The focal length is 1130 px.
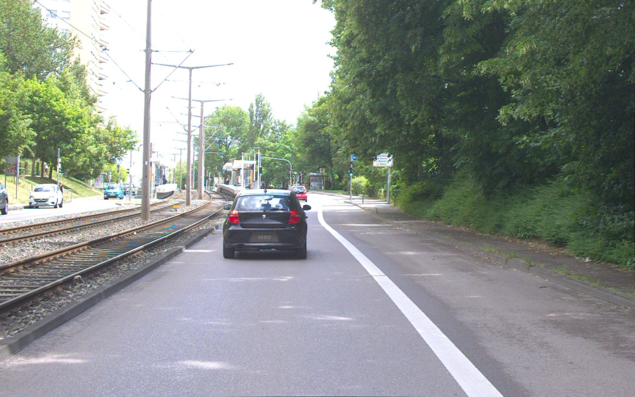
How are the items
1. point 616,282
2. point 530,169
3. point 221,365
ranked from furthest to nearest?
point 530,169, point 616,282, point 221,365

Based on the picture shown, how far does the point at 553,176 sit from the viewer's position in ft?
102

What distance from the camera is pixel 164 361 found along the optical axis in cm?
972

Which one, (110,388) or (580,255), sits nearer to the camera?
(110,388)

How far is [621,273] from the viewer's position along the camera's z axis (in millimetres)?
18084

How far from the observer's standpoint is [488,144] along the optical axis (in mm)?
35601

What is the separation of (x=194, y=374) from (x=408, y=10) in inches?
916

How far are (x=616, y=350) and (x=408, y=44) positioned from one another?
23.5m

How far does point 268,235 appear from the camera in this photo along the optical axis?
870 inches

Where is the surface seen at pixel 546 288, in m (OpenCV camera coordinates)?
(3.44, 1.39, 16.85)

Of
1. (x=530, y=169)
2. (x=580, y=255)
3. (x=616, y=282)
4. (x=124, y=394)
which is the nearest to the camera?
(x=124, y=394)

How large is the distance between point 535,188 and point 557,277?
13.3 meters

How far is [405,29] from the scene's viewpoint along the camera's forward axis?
32.5 meters

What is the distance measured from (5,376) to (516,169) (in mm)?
27814

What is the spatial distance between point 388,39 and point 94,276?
13.8m

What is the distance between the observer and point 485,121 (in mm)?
35049

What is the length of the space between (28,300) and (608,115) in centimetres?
1134

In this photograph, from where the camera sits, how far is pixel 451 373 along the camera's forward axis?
919cm

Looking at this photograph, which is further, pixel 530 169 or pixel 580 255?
pixel 530 169

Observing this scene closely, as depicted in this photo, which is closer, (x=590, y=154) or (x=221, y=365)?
(x=221, y=365)

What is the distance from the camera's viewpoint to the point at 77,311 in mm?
12561

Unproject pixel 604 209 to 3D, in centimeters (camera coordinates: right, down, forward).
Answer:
(550, 28, 2159)

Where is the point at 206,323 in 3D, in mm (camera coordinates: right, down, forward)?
(-1189, 1396, 12400)
